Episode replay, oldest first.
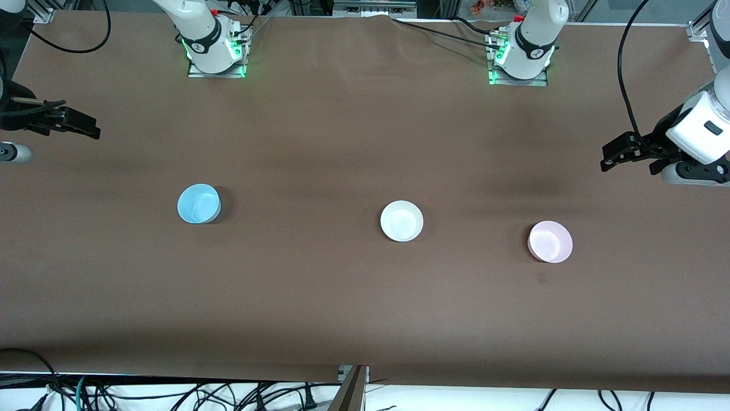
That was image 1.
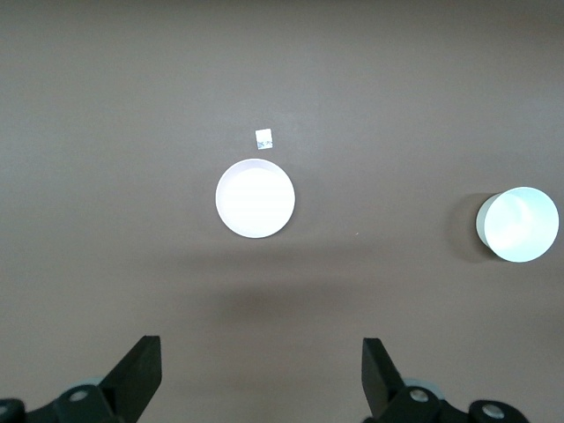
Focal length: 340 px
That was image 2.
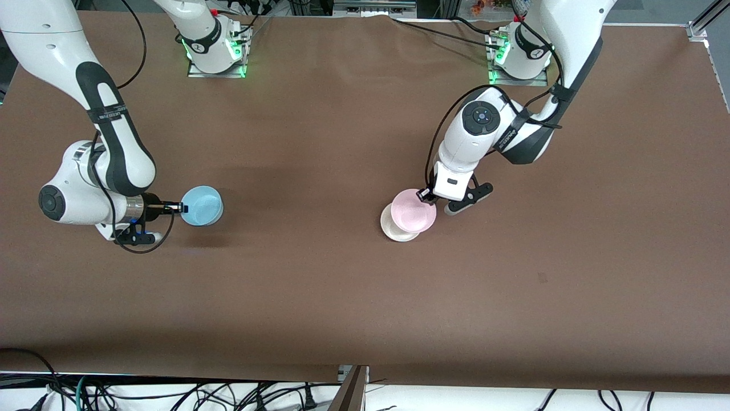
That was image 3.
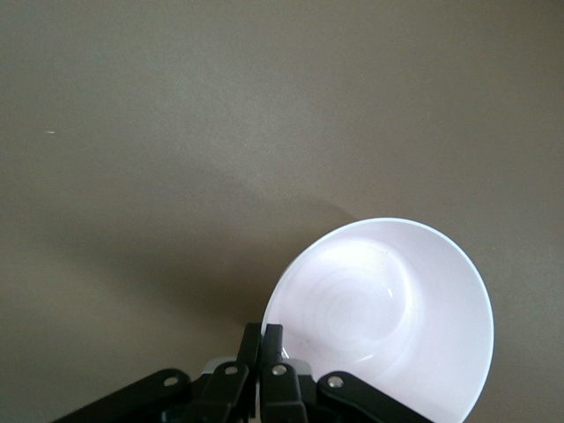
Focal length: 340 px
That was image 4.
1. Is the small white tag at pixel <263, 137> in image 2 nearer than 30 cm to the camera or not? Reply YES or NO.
NO
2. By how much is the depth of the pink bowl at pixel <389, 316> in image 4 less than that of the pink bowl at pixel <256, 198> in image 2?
34.6 cm
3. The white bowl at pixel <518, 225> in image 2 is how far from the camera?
56.0 cm
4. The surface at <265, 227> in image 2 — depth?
55.9 cm
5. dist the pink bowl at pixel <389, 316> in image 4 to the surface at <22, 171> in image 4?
25.8 cm
